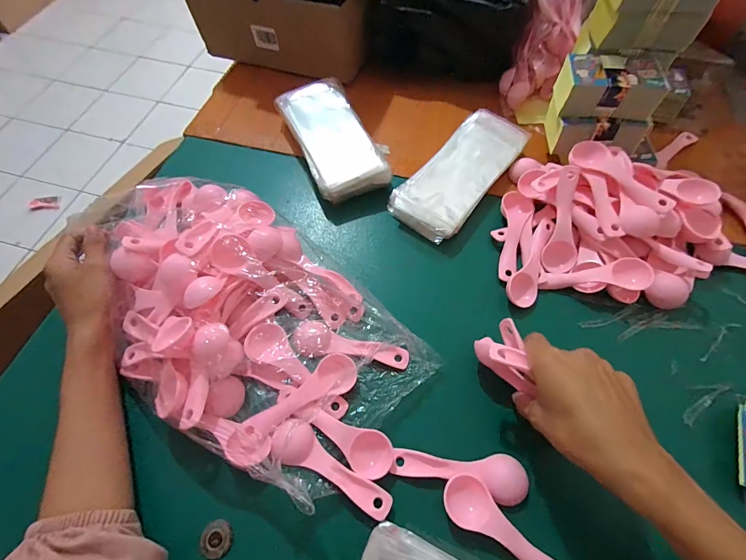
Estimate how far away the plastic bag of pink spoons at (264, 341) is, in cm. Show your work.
Opposite edges: (69, 222), (345, 458)
Actual size ≈ 34.1 cm
Size in the image = √((345 - 69)² + (458 - 222)²) = 363 px
Focal length ≈ 360 px
Distance from the camera = focal length · actual size / size in the image = 360 · 34.1 / 363 = 33.8 cm
